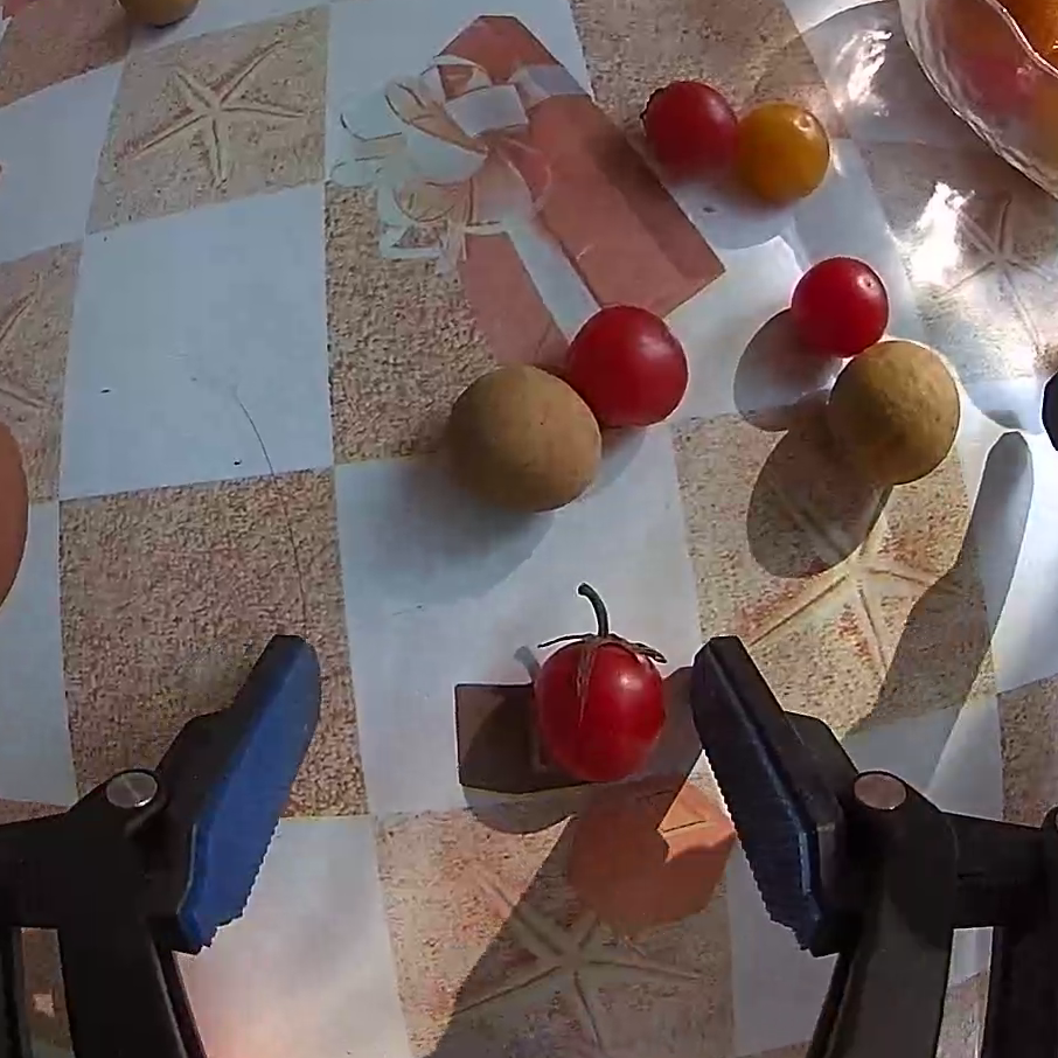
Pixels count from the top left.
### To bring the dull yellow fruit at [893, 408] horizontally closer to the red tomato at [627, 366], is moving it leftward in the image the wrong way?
no

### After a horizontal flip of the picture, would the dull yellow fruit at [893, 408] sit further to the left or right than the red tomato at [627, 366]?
left

